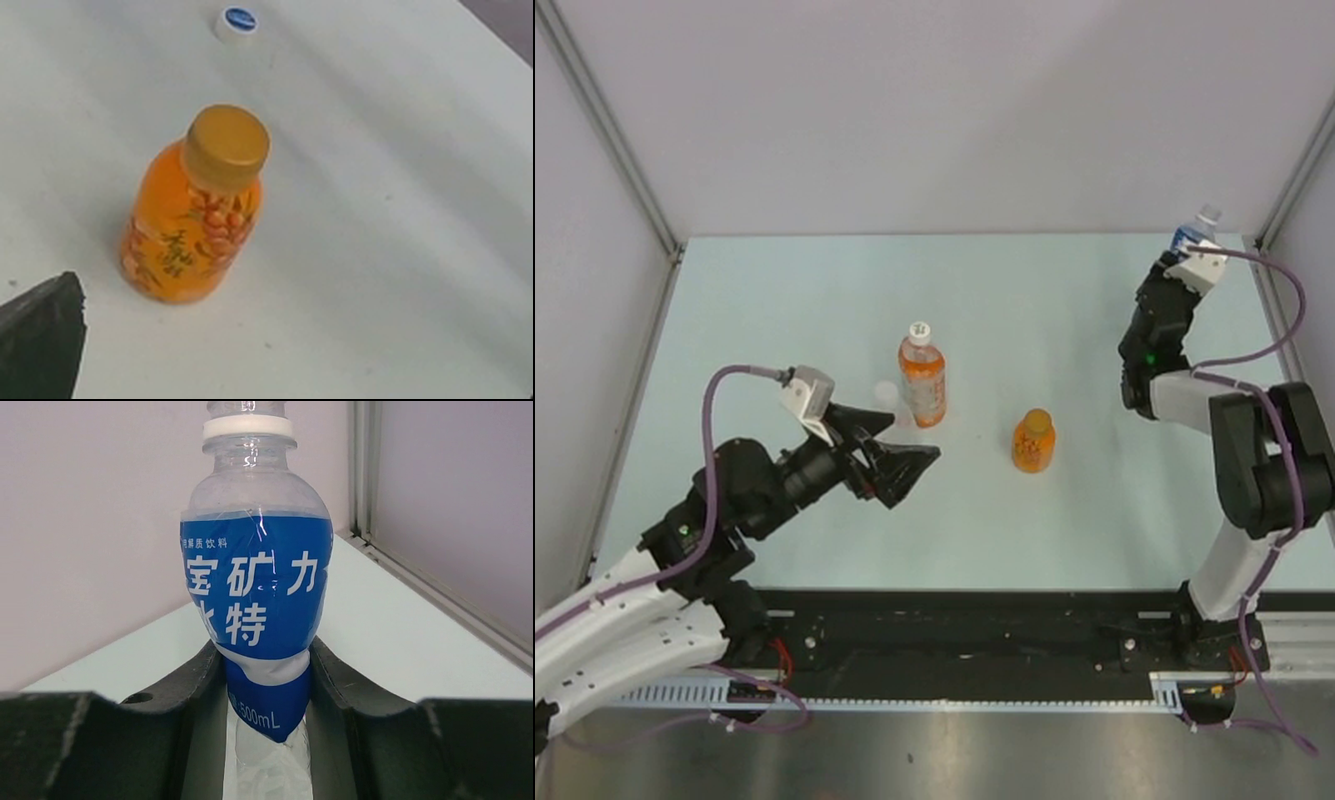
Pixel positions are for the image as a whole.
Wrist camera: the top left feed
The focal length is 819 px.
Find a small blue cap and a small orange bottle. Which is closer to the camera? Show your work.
Small blue cap: at (239, 19), depth ≈ 61.8 cm
Small orange bottle: at (197, 201), depth ≈ 40.3 cm
Depths: 40.3 < 61.8
Closer to the camera: small orange bottle
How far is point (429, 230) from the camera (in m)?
0.588
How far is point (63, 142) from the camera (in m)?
0.498
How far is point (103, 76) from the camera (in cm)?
54.5
